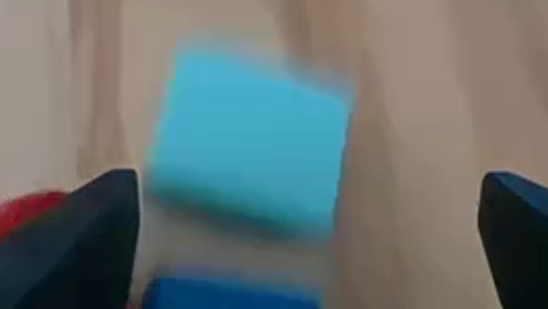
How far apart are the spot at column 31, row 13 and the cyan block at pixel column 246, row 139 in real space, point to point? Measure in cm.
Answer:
~5 cm
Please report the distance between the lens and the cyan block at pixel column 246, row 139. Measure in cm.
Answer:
~12 cm
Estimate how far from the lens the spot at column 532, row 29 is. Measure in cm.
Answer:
~17 cm
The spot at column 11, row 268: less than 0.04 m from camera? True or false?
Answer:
False
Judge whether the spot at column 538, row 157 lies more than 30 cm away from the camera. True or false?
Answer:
False
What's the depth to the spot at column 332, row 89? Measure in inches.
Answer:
~5 in
